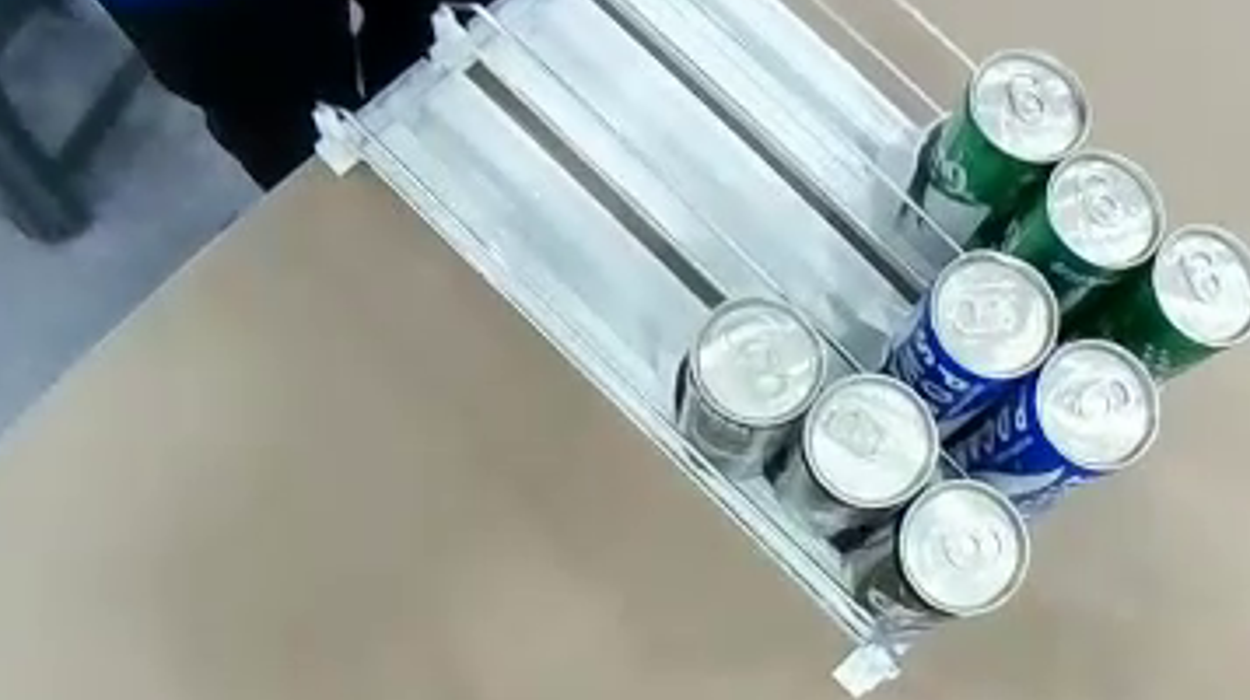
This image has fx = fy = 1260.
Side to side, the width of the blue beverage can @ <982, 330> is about 67 millimetres.
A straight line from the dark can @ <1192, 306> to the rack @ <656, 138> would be 278 millimetres long.
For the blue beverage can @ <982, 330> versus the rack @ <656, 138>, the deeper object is the rack.
